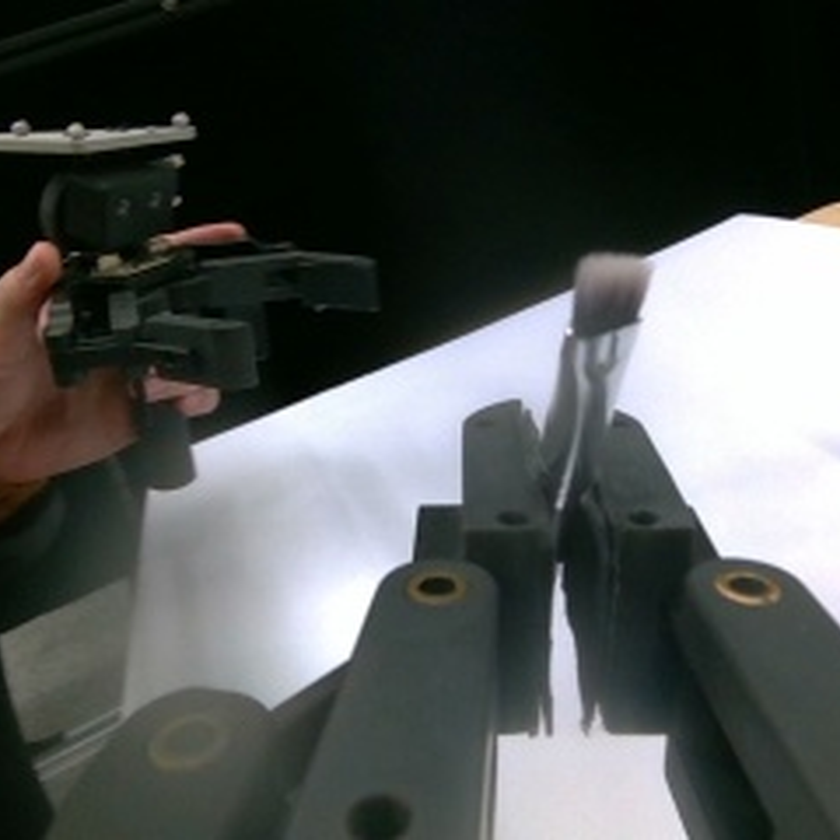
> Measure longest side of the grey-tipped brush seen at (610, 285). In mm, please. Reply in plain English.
The span of the grey-tipped brush seen at (610, 285) along its longest direction is 28 mm.
